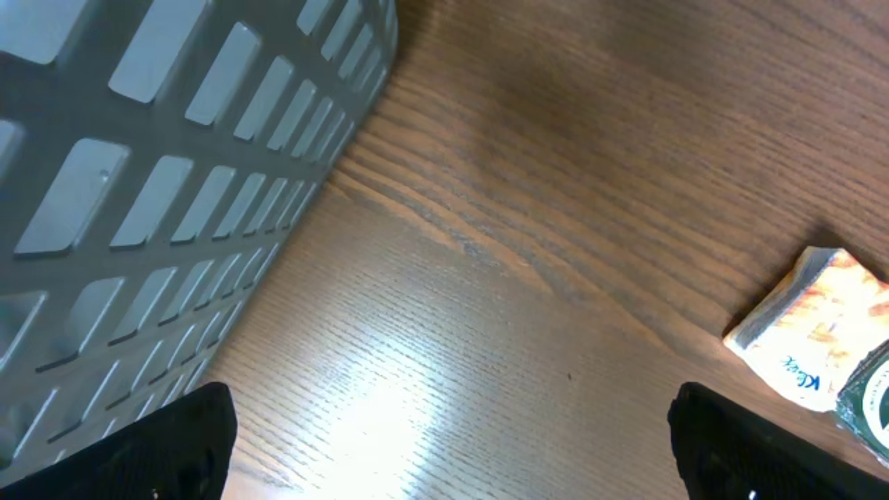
You're looking through the wrist camera. How would you move to aim straight at the grey basket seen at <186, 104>? In centimeters, please. Number only. Positive means right and down.
[-6.7, -5.5]
left or right of the jaws: the crinkled snack bag seen at <816, 327>
right
Along the gripper's pointing direction, would the grey basket lie beyond a 3 centimeters advance?
Yes.
